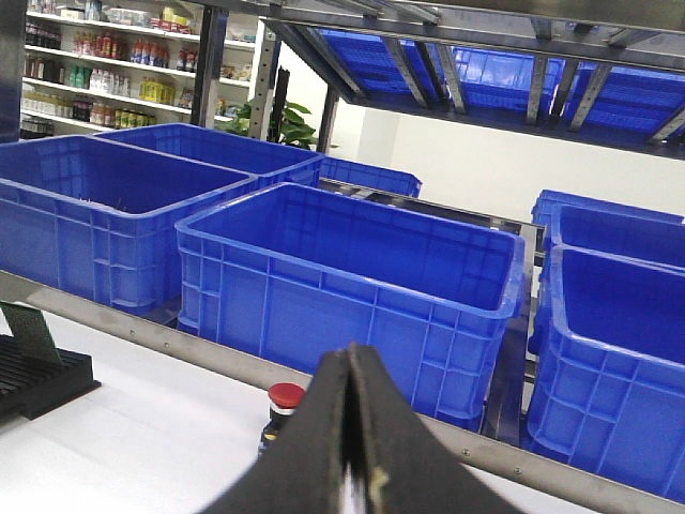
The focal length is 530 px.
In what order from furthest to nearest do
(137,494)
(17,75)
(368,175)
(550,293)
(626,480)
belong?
(368,175) → (17,75) → (550,293) → (626,480) → (137,494)

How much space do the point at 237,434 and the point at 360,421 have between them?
0.527 m

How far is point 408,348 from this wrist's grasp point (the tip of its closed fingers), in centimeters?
49.8

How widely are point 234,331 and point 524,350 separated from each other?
0.426 metres

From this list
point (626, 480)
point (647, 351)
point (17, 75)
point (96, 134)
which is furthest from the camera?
point (96, 134)

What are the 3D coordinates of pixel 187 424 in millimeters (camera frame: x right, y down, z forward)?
(-163, 193, 571)

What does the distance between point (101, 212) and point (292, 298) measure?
285 mm

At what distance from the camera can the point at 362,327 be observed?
616mm

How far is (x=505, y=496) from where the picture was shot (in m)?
0.549

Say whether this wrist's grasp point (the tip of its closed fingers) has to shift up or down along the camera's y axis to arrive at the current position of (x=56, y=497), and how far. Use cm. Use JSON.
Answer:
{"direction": "down", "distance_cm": 17.7}

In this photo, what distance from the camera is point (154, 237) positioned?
0.722 metres

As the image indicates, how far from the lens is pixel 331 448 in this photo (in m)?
0.076

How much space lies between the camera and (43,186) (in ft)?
3.351

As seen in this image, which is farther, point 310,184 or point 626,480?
point 310,184

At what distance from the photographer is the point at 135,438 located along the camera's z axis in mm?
533

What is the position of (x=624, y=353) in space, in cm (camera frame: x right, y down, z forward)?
(27.6, 10.5, 51.4)

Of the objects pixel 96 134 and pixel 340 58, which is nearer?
pixel 96 134

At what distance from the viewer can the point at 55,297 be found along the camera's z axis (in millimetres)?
768

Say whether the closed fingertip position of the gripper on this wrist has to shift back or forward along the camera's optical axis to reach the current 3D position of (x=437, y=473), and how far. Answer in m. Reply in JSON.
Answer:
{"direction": "back", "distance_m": 0.047}

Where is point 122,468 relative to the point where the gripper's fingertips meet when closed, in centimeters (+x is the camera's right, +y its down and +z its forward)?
(-20.1, 17.2, 37.0)

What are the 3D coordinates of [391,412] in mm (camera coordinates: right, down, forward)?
(8, 27, 85)

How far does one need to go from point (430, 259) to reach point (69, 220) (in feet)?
1.791

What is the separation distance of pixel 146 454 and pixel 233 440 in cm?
8.8

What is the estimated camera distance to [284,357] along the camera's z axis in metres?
0.672

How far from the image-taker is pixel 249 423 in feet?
1.943

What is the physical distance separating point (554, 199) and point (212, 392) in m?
1.455
